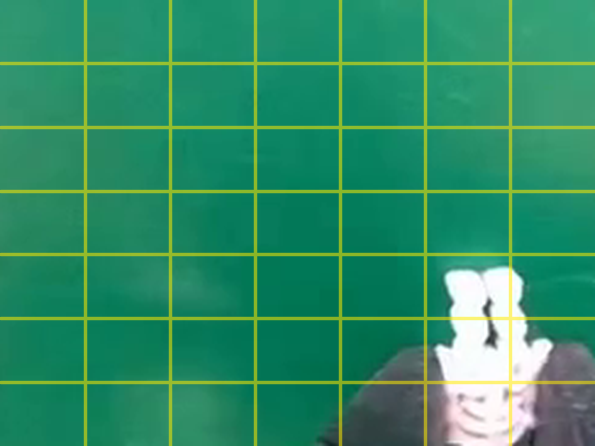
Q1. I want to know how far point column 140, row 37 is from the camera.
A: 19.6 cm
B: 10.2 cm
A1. B

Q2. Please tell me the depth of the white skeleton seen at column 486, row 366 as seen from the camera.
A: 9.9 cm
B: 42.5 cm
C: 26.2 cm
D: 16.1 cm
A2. A

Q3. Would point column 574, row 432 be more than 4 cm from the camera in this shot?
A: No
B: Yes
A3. B

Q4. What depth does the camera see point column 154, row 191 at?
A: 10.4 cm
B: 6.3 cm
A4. A

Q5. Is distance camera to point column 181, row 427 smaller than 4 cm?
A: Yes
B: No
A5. B

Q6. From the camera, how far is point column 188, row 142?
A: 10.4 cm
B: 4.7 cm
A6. A

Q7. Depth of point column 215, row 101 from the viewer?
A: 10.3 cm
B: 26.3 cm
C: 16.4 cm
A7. A

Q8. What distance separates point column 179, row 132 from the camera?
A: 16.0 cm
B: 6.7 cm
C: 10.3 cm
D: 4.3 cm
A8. C

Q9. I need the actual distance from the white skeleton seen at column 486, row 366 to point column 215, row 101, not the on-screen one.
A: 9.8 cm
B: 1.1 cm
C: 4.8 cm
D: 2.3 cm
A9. C

